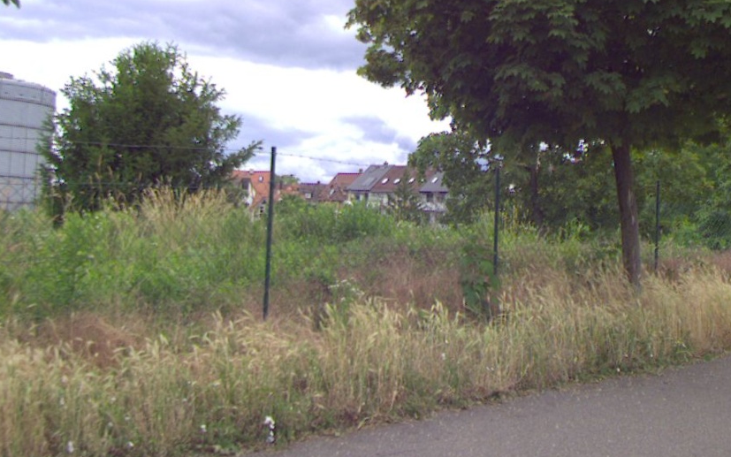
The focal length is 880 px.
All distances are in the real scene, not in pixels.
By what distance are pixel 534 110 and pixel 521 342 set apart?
101 inches

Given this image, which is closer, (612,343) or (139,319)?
(139,319)

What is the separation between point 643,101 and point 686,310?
253 centimetres

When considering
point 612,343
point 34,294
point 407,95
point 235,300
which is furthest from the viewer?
point 407,95

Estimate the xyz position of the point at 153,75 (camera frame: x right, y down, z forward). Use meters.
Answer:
(-3.34, -2.33, 13.81)

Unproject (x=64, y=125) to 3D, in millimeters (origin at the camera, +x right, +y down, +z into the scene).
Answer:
(-4711, -1558, 13754)

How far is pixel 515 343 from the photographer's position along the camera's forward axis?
21.7 feet

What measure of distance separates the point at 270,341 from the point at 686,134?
5.85m

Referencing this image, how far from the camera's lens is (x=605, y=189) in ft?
75.4

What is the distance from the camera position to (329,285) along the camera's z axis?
6.52m

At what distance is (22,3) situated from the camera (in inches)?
150

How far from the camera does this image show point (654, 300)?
28.3ft

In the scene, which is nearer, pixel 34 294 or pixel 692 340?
pixel 34 294

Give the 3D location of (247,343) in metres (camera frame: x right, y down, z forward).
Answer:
(-0.83, 0.78, 6.23)

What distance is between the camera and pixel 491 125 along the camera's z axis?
918cm

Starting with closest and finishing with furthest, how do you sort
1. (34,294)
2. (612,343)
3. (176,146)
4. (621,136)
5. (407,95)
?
(34,294) < (612,343) < (621,136) < (407,95) < (176,146)

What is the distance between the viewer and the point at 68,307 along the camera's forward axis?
5.91m

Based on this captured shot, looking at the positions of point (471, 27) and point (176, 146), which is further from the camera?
point (176, 146)

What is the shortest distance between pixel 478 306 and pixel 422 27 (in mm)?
2530

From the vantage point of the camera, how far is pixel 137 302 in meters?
6.74

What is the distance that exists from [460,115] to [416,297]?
2447mm

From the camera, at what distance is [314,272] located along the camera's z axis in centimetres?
742

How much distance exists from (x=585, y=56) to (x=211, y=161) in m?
7.85
